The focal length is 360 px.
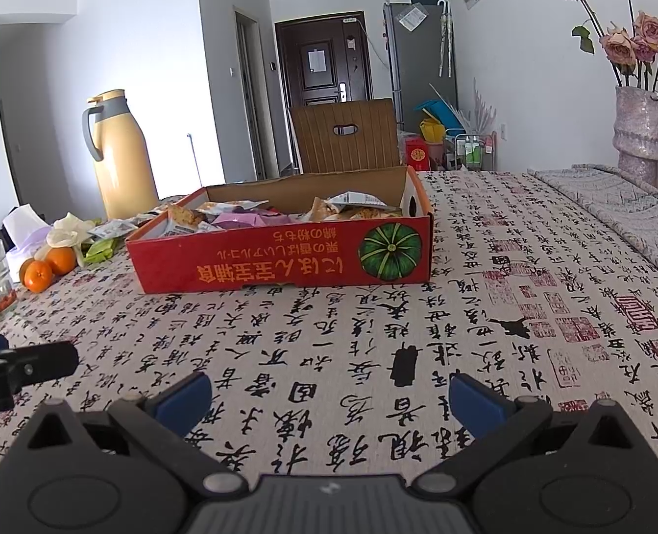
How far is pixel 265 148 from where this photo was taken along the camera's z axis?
4015mm

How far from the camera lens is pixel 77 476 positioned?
45 mm

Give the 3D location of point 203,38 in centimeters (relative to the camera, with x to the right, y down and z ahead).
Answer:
(-99.8, -185.1, 238.0)

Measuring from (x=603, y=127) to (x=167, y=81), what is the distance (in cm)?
298.6

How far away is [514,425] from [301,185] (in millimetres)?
510

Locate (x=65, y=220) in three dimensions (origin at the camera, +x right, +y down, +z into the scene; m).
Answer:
(-0.492, -0.096, 0.550)

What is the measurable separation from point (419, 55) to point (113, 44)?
8.874 feet

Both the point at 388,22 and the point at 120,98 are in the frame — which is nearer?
the point at 120,98

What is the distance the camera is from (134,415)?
0.239 feet

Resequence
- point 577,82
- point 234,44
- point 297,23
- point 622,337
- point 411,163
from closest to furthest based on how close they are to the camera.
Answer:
point 622,337
point 577,82
point 411,163
point 234,44
point 297,23

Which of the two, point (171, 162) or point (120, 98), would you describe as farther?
point (171, 162)

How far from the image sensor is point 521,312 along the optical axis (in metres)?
0.285

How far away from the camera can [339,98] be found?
179.30 inches

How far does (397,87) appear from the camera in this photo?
2892 mm

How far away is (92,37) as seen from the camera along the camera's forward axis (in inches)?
92.46

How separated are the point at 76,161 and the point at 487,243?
3.864m

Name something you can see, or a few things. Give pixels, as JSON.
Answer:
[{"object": "speckled mauve vase", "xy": [640, 132]}]

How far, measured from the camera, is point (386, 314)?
308mm
